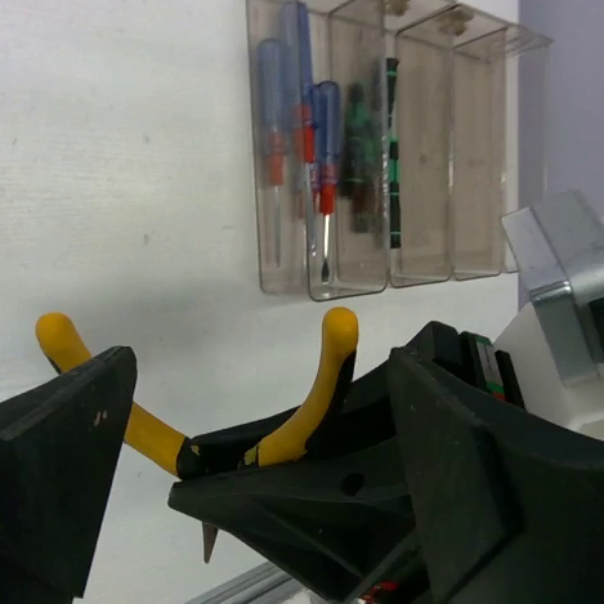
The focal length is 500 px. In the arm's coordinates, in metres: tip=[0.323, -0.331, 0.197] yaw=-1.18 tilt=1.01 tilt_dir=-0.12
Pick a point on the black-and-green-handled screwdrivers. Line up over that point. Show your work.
Black-and-green-handled screwdrivers: at (368, 141)
Going straight down, the gripper lands at: (75, 309)
Error right in the image ≈ 0.224 m
Error up in the image ≈ 0.125 m
Image right, in the arm's axes = (cos(yaw), sin(yaw)) = (cos(-1.18), sin(-1.18)) = (0.381, -0.925)
Image up, in the arm's axes = (-sin(yaw), cos(yaw)) = (0.925, 0.381)
Move = error right × image right + error up × image up = 0.224 × (0.381, -0.925) + 0.125 × (0.925, 0.381) = (0.201, -0.160) m
New position = tip + move = (0.323, -0.331) + (0.201, -0.160) = (0.524, -0.491) m
Distance to move = √(0.201² + (-0.160)²) = 0.257 m
Already lined up (within 0.02 m)? 0.257 ≥ 0.02, so no
